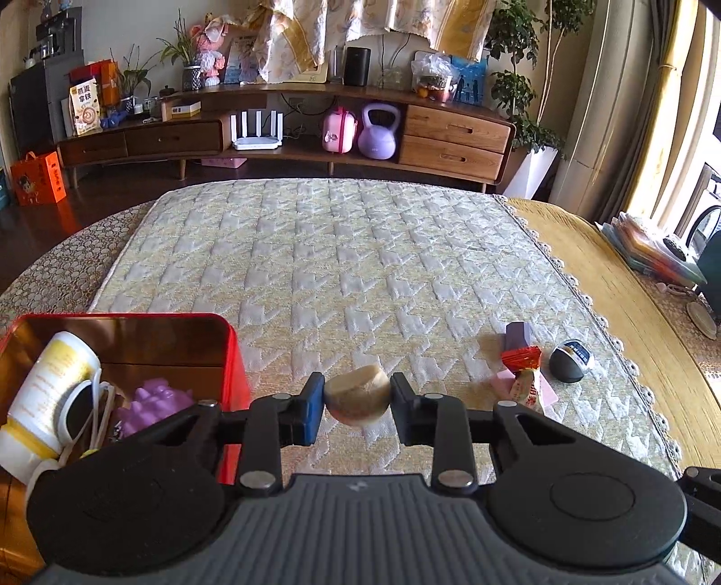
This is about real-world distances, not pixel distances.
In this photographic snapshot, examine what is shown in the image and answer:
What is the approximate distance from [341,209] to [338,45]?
137.7 cm

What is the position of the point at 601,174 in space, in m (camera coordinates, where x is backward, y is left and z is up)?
(-1.298, -1.248, 0.643)

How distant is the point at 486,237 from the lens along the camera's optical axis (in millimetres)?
401

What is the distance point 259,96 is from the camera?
137.8 cm

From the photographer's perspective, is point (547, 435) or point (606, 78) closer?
point (547, 435)

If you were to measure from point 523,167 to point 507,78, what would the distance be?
0.476 m

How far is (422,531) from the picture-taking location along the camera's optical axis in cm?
4.7

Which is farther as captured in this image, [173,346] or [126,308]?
[126,308]

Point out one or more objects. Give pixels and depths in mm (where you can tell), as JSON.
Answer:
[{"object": "purple toy", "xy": [156, 403], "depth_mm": 141}, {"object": "yellow cloth", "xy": [631, 288], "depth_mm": 374}, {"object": "red tin box", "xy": [232, 356], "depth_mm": 165}, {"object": "yellow-white tube", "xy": [50, 387]}, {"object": "wooden TV cabinet", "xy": [316, 130]}]

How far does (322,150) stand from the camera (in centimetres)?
149.4

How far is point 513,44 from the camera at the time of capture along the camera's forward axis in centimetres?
110.5

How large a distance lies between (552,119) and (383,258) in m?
1.703

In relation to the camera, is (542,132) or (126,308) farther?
(542,132)

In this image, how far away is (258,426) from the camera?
0.079 m

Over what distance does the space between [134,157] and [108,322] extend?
1748 mm

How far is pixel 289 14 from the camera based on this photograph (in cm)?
110.1

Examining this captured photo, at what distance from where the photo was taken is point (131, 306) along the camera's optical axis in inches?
10.08

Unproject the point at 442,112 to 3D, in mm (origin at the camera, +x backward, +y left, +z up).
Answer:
(-1296, -378, 831)
